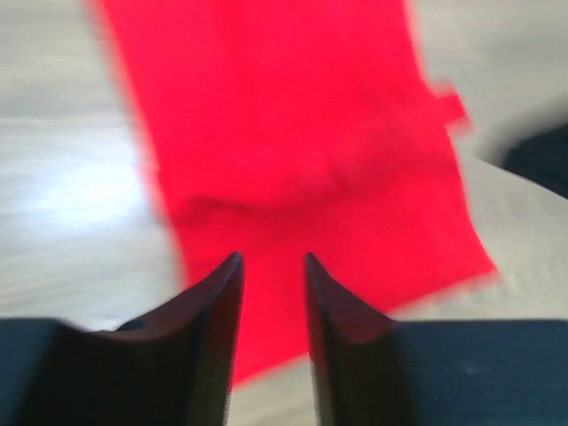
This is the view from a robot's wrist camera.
[INFO] the spot at pixel (334, 98) depth (millimetres): 260
[INFO] the spot at pixel (110, 106) depth estimate (millimetres): 230
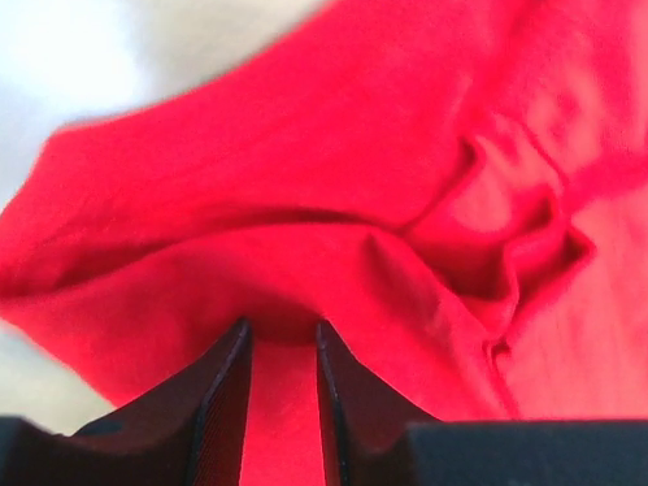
[INFO] the spot at pixel (448, 368) depth (millimetres): 158
[INFO] the spot at pixel (562, 387) depth estimate (millimetres): 177
